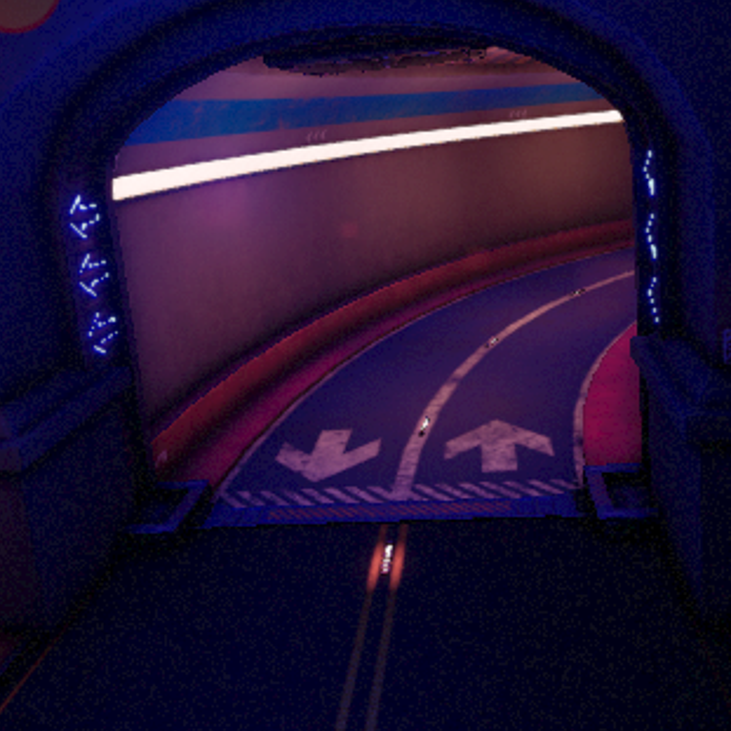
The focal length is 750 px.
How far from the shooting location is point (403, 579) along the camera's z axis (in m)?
16.6

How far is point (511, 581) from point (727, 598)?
13.4 feet

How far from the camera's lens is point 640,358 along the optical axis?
15703 mm

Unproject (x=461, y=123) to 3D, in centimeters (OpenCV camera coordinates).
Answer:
(527, -1323, 3895)

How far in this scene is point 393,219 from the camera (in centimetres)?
3672

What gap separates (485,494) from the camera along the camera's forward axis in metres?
19.4

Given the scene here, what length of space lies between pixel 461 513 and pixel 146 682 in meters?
7.56

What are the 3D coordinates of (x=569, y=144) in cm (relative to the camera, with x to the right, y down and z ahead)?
(1284, -1392, 4477)

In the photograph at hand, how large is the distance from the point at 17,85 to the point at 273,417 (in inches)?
565

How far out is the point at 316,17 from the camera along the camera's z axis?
14.2 meters

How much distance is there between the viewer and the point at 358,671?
14.2 meters

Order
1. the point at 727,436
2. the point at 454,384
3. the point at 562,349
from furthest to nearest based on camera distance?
the point at 562,349, the point at 454,384, the point at 727,436

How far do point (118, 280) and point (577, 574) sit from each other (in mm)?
12579

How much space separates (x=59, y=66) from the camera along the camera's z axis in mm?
13390

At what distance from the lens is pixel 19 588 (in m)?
15.9

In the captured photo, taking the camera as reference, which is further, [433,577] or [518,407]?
[518,407]

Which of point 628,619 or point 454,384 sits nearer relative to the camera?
point 628,619

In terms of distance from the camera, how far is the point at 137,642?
15.7 meters

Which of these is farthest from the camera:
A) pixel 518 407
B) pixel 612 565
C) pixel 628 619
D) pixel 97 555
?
pixel 518 407

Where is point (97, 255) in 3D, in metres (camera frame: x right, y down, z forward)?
(-6.46, -2.80, 18.41)

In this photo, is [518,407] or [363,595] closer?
[363,595]

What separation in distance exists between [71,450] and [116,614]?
11.3ft

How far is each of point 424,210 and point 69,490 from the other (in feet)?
85.5
